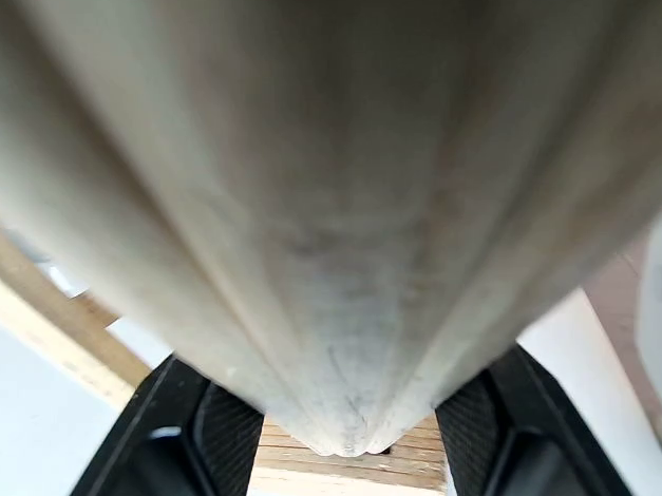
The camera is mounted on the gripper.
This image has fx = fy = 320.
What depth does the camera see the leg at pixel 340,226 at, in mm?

About 40 millimetres

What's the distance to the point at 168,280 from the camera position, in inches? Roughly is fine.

About 2 inches

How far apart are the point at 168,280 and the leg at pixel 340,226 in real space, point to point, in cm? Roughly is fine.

About 3 centimetres

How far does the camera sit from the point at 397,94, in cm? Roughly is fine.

About 3 centimetres

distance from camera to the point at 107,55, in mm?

About 31 millimetres

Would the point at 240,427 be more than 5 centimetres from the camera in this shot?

Yes

